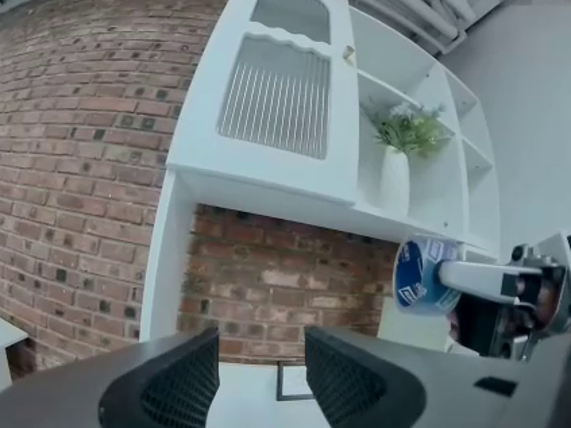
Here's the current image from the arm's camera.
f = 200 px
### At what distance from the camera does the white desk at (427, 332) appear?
407mm

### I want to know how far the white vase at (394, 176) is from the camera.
437mm

